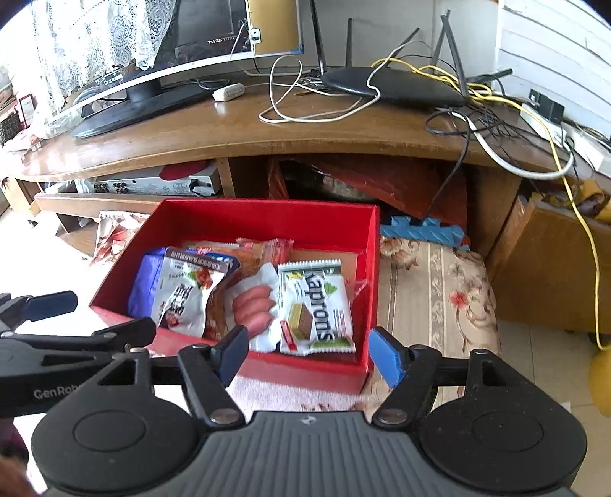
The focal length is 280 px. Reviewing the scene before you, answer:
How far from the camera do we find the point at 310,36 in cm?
49.5

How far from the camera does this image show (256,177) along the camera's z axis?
0.418 metres

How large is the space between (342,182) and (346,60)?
270 millimetres

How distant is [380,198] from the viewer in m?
0.389

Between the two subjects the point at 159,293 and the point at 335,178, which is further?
the point at 335,178

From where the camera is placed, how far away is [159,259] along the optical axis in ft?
0.933

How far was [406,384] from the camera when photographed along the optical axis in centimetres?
7.0

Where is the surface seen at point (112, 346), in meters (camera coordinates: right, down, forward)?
(-0.095, 0.039, 0.110)

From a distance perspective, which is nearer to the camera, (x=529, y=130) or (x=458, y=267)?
(x=458, y=267)

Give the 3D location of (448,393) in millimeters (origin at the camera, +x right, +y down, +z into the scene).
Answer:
(127, 116, 217)

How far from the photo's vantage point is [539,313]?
361 millimetres

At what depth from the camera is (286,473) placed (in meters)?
0.040

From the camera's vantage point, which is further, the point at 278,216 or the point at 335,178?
the point at 335,178

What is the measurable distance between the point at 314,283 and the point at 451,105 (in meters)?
0.336

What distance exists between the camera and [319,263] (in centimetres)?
25.6

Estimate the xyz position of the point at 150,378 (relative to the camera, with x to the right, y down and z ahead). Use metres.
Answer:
(-0.045, 0.032, 0.067)

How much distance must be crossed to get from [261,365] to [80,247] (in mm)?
747

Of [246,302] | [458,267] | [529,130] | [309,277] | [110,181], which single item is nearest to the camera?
[309,277]

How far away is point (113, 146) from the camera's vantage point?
0.383 meters

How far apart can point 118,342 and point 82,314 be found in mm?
294

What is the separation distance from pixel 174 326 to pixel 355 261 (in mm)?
214

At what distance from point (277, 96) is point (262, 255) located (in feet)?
0.976

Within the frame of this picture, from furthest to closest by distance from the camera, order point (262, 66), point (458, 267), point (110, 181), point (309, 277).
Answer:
1. point (262, 66)
2. point (110, 181)
3. point (458, 267)
4. point (309, 277)
